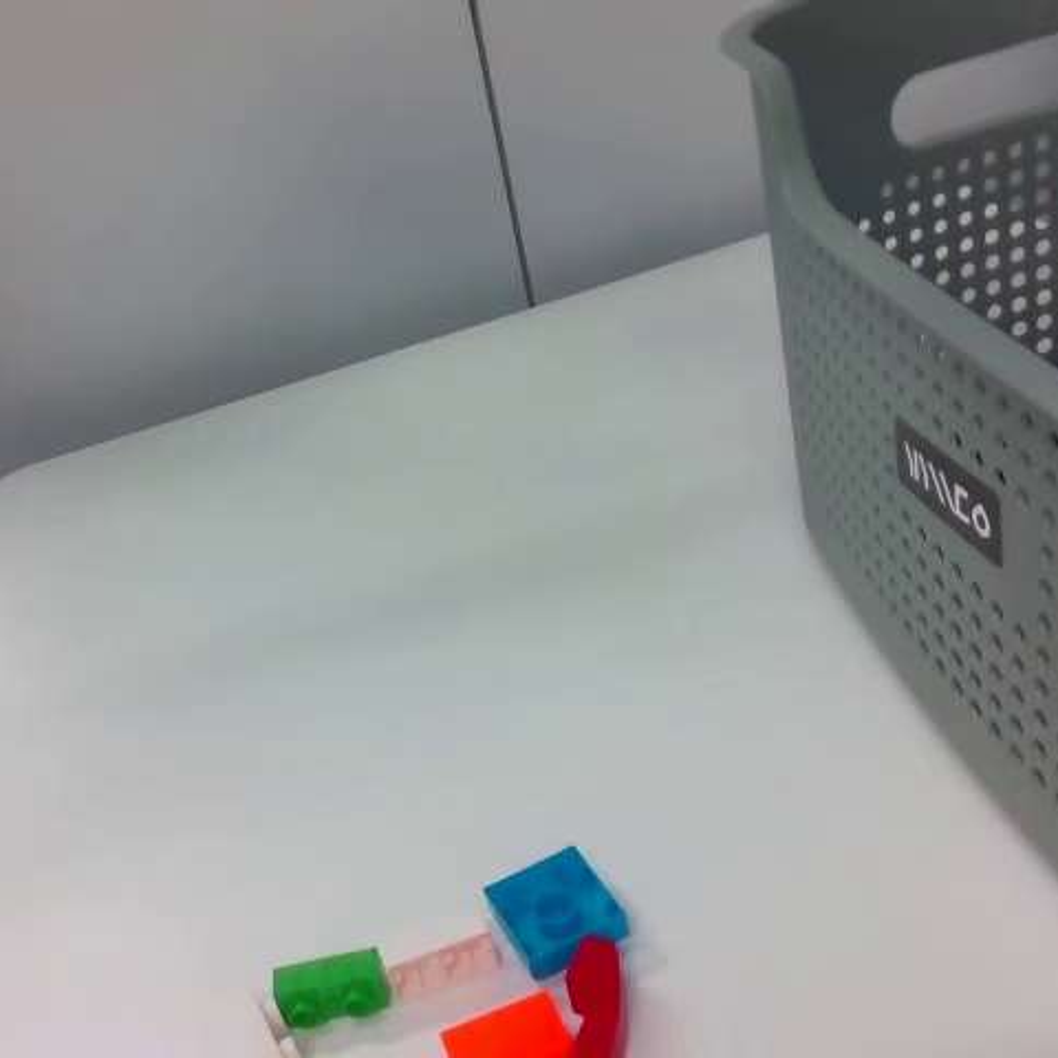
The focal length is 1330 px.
If the blue square block @ (549, 904) got shoved away from the green block @ (338, 986), would it move to the right from the camera's view? -> Yes.
A bar sliding in from the right side of the image would reach which one last, the blue square block @ (549, 904) or the green block @ (338, 986)? -> The green block.
